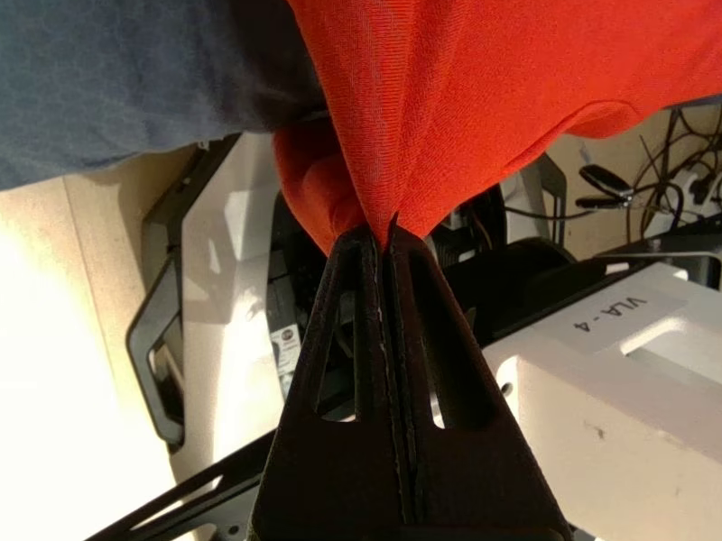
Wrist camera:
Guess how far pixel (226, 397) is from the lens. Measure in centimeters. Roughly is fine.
It's 61 cm away.
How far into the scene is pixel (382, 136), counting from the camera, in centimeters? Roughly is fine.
Maybe 12 cm.
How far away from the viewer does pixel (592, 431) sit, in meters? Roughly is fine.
Roughly 0.35 m.
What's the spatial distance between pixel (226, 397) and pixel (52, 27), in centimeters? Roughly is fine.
50 cm
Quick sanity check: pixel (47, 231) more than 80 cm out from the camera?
nope
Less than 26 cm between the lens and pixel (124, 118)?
yep
